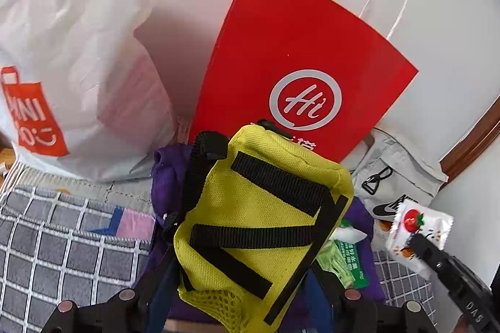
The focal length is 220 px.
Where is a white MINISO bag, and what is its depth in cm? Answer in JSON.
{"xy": [81, 102], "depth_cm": 12.4}
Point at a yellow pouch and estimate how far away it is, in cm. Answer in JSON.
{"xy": [247, 242], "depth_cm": 9.8}
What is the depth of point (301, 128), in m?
0.26
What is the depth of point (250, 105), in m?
0.24
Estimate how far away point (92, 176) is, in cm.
22.1
